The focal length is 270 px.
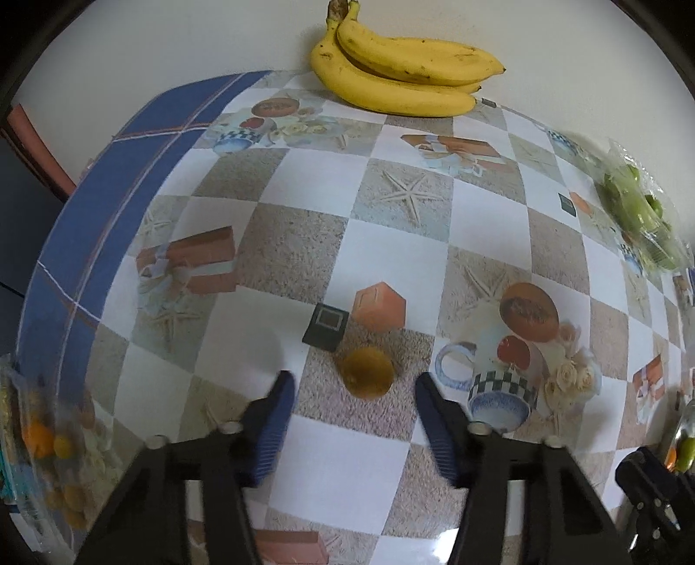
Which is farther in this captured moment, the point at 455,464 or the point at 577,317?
the point at 577,317

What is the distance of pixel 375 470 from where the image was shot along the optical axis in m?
0.126

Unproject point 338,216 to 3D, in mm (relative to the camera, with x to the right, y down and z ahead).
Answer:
(-9, -59, 170)

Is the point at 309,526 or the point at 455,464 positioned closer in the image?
the point at 455,464

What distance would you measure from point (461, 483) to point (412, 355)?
0.085m

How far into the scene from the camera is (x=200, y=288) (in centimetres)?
15.5

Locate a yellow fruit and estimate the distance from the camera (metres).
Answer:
(367,374), 0.122 metres

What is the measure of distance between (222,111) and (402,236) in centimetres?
26.1

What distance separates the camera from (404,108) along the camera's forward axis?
19.8cm

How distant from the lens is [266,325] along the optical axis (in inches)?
5.86

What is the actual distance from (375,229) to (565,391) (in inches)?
6.89

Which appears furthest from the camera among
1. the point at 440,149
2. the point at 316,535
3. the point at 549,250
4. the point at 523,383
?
the point at 440,149

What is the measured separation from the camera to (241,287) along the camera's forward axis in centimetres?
15.5

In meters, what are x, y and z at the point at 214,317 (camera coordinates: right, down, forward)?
(-0.086, 0.007, 0.150)

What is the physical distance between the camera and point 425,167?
0.185 metres

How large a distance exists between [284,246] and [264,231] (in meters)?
0.019

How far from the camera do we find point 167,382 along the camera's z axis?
13.7 cm

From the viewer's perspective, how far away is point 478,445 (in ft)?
0.229
